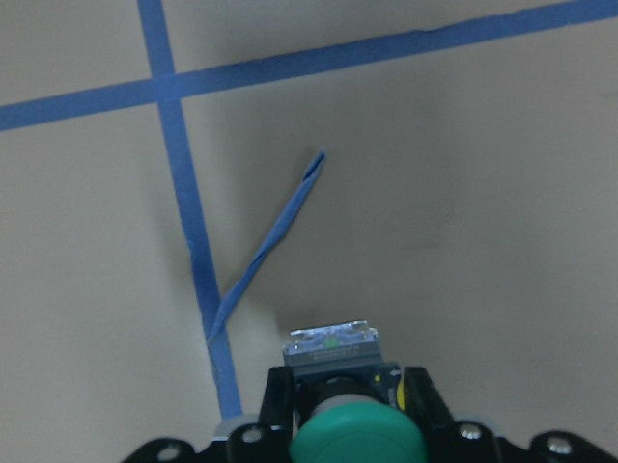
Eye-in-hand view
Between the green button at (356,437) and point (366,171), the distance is 11 cm.
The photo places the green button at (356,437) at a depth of 11 cm.
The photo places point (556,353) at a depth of 20 cm.
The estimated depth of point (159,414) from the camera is 20 cm.
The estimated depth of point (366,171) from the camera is 19 cm.
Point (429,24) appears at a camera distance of 19 cm.
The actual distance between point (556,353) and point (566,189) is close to 7 cm.
